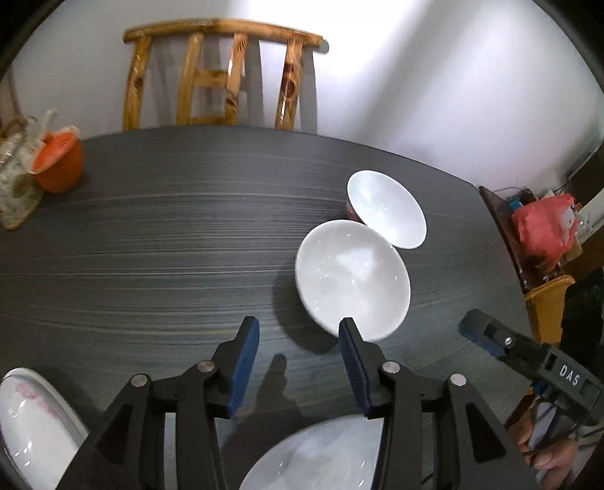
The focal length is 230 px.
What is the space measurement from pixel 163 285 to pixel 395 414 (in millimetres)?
206

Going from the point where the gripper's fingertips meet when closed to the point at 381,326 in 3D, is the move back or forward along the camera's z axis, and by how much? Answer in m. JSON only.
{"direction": "forward", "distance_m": 0.052}

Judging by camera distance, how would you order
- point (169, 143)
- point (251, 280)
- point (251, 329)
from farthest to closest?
point (169, 143) → point (251, 280) → point (251, 329)

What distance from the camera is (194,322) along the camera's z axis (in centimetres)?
18.5

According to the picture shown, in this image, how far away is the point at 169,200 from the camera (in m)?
0.229

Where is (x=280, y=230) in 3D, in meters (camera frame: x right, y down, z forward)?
(-0.018, -0.032, 0.252)

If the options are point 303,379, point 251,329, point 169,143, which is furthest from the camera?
point 169,143

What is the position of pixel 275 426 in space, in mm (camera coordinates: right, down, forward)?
(-19, 147, 164)

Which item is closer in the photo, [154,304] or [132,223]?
[154,304]

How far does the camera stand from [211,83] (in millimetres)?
334

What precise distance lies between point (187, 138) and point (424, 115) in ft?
2.013

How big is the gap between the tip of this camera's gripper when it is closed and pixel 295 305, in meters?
0.090

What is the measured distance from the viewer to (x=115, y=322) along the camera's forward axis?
159 millimetres

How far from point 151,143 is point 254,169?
166mm

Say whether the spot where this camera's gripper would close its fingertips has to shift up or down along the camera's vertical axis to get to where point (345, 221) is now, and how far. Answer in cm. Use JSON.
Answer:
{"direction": "up", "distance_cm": 6.9}

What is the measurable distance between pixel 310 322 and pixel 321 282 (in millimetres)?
41

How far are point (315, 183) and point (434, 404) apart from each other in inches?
11.29

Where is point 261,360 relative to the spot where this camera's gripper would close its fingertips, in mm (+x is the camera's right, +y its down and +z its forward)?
(-31, 54, 58)

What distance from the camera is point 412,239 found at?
24.9 cm

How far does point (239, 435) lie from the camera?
15.2cm

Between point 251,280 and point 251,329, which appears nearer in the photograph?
point 251,329

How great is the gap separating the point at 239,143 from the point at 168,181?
0.119m

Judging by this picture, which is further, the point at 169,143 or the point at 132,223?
the point at 169,143

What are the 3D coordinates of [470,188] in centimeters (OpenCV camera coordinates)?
(50.5, -20.6, 51.5)

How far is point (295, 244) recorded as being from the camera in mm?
249

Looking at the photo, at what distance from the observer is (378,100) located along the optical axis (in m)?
0.465

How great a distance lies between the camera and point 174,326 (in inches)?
6.99
